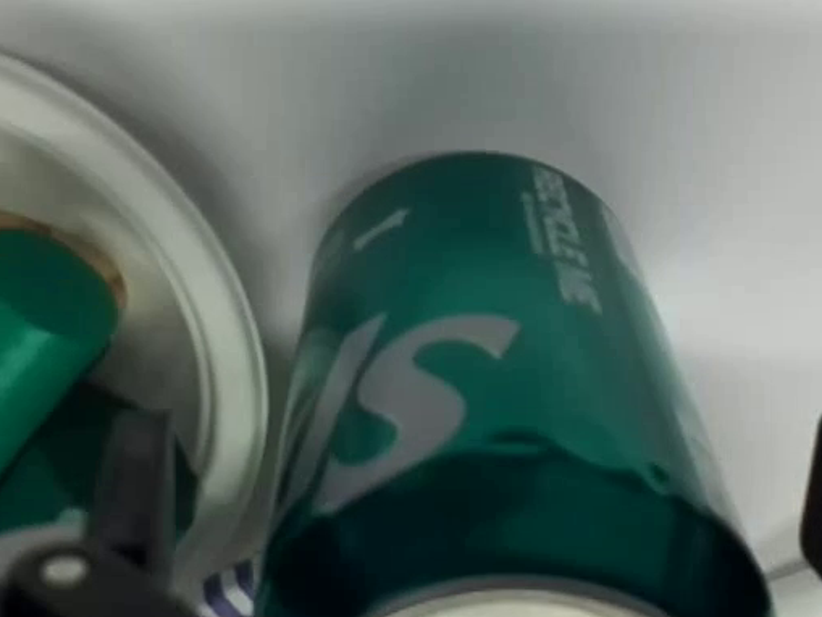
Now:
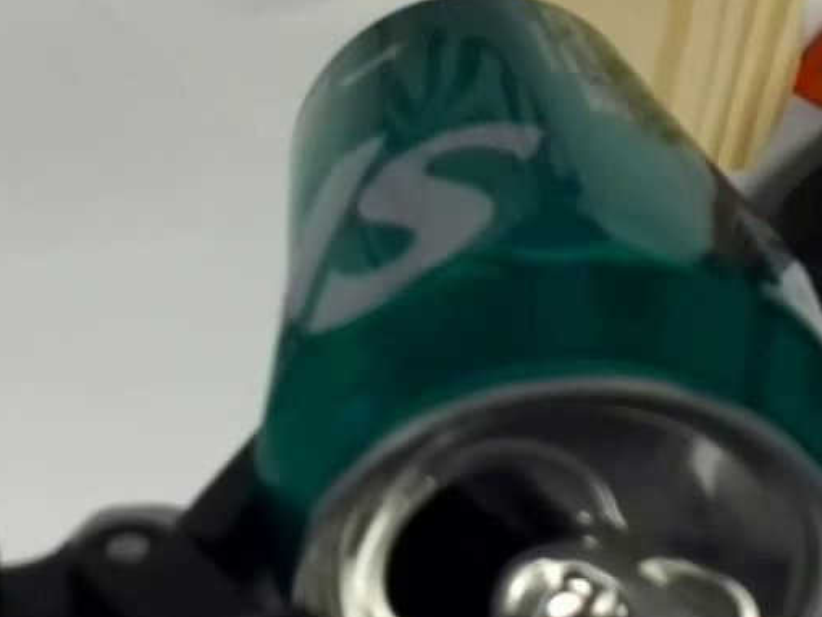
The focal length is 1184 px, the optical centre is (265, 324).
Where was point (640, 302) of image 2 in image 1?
moved
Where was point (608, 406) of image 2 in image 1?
moved
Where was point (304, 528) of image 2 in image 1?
moved
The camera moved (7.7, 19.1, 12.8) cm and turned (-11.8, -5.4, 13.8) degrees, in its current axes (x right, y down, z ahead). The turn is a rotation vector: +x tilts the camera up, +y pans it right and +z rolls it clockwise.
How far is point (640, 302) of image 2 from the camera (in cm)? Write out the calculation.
In image 1: it moved, so can't triangulate
Depth by eye ~ 11.5 cm
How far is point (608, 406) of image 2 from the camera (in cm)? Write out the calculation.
In image 1: it moved, so can't triangulate
Depth by eye ~ 11.6 cm
